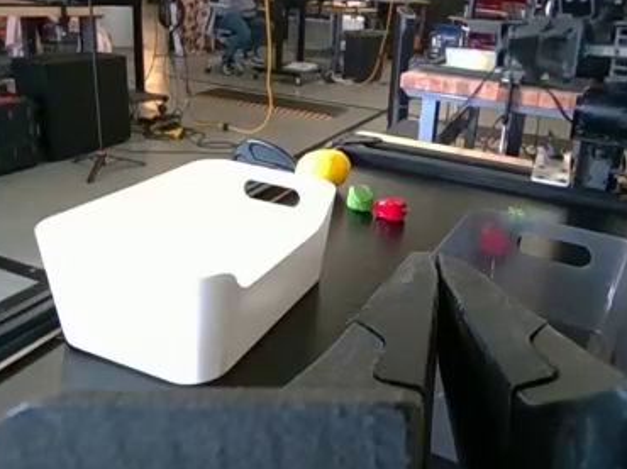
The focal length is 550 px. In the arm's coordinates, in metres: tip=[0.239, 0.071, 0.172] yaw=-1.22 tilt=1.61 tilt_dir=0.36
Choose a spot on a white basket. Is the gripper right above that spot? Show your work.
White basket: pixel (177, 285)
Going straight down, the gripper lands: below the picture
Gap right in the picture ~ -0.124 m
Gap up in the picture ~ 0.176 m
Picture right, in the arm's axes = (cos(yaw), sin(yaw)) = (cos(-1.22), sin(-1.22)) = (0.344, -0.939)
Picture up, in the arm's axes = (-sin(yaw), cos(yaw)) = (0.939, 0.344)
Move = gap right * picture right + gap up * picture up = -0.124 * (0.344, -0.939) + 0.176 * (0.939, 0.344) = (0.123, 0.177) m
New position = tip + move = (0.239, 0.071) + (0.123, 0.177) = (0.362, 0.248) m
Length of the move = sqrt(0.123**2 + 0.177**2) = 0.216 m
Lined up (within 0.02 m)? 0.216 >= 0.02, so no
